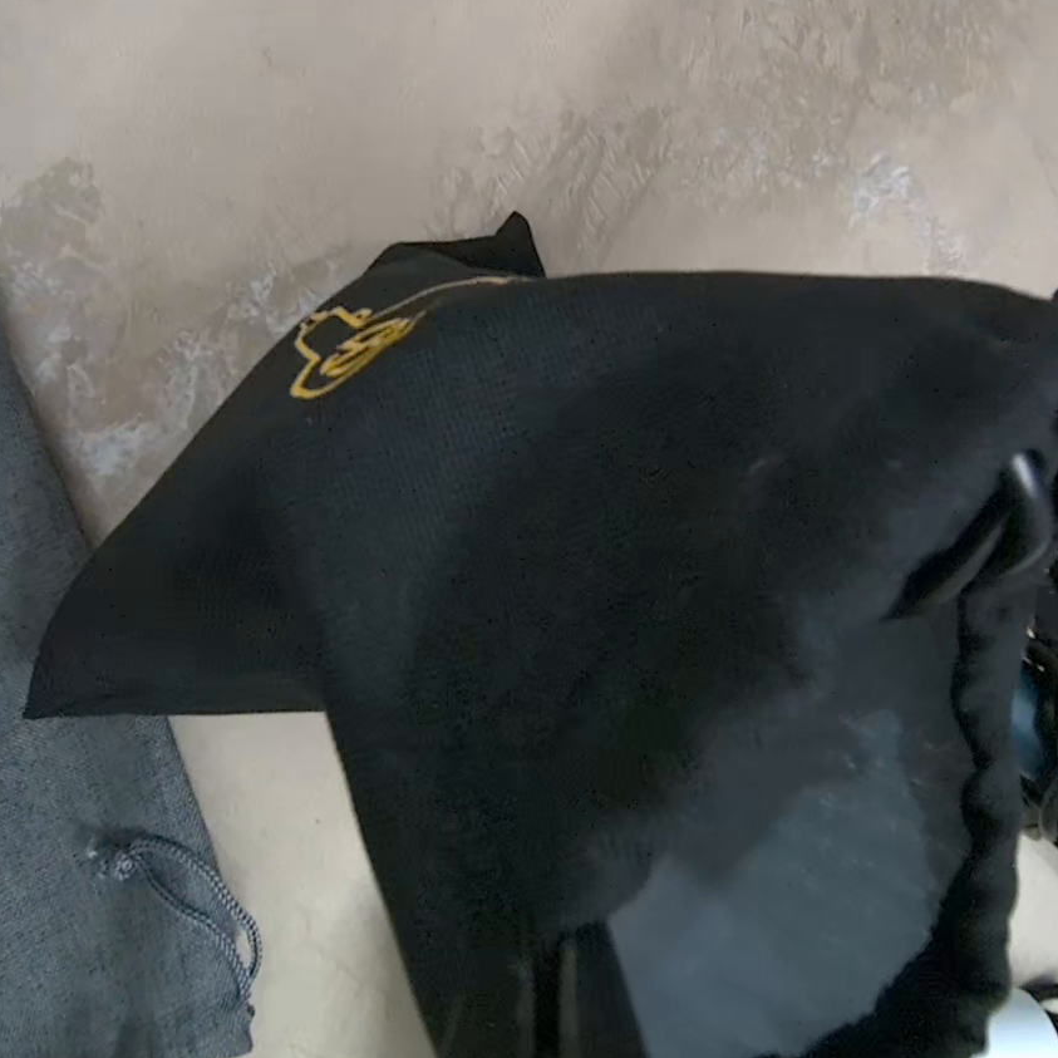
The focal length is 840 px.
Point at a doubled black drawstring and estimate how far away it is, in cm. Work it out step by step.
Location: (124, 856)
Edge pixels: (112, 833), (258, 964)
Size in the image = √((258 − 112)² + (964 − 833)²) = 196 px
Physical size ≈ 6.0 cm
Distance = focal length × physical size ÷ size in the image = 840 × 6.0 ÷ 196 = 25.7 cm
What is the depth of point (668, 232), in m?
0.307
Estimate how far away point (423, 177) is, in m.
0.295
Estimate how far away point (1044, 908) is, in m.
0.312
